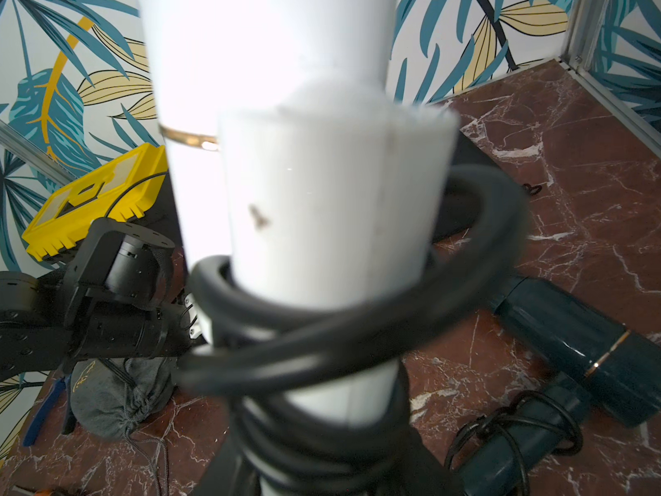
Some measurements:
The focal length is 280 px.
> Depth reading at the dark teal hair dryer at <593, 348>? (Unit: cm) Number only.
24.9
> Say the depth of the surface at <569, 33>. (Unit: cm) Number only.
53.0
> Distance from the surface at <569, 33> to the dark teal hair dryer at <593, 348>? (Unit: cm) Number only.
56.6
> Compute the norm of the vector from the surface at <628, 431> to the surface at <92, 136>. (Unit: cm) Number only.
102.3
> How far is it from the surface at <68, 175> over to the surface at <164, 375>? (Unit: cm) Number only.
68.3
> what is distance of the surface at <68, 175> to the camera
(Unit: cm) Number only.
72.7
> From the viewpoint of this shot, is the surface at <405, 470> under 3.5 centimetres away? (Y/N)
N
